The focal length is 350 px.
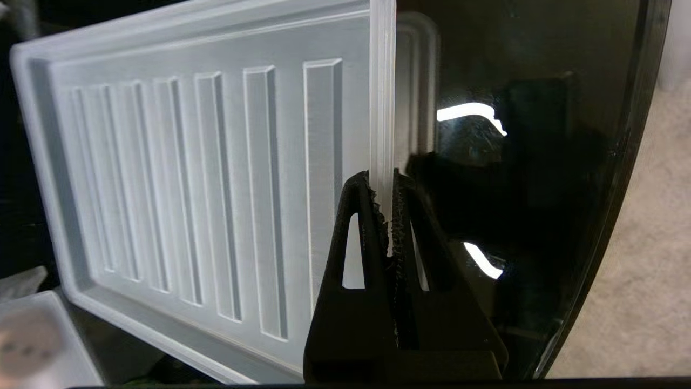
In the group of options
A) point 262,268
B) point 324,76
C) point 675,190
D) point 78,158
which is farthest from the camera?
point 675,190

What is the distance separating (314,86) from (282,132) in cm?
2.7

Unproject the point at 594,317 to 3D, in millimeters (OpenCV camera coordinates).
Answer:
(363, 178, 500)

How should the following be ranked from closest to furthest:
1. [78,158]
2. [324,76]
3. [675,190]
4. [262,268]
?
[324,76] < [262,268] < [78,158] < [675,190]

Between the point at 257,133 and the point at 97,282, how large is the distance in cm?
19.0

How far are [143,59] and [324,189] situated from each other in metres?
0.12

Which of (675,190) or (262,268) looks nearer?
(262,268)

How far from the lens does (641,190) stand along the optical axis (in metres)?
0.44

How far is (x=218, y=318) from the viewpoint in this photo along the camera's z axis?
20.9 centimetres

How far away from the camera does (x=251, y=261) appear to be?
189mm

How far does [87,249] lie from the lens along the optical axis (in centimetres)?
25.2

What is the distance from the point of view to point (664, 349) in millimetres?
472

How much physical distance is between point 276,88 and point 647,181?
494 mm

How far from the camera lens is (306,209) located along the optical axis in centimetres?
16.9

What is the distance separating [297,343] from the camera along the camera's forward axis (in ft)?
0.63

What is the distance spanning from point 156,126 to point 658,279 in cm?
60.2

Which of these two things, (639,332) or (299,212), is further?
(639,332)

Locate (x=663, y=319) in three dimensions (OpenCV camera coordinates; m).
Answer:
(0.430, 0.167, 0.463)

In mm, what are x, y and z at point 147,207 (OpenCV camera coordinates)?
(-123, 7, 215)

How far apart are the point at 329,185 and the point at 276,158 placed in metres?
0.03

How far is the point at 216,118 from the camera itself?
17.5cm

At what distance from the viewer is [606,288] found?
0.48 metres
